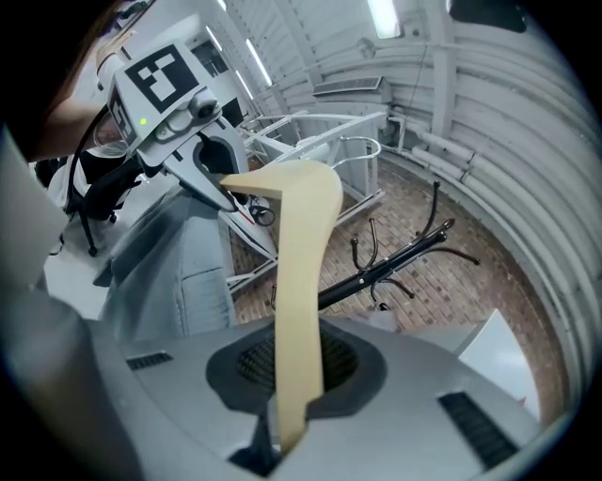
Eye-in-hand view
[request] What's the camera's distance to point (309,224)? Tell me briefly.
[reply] 10.0cm.
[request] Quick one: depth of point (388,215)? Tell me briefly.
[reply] Looks like 100.2cm.
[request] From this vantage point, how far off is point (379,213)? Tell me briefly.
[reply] It's about 103.6cm away.
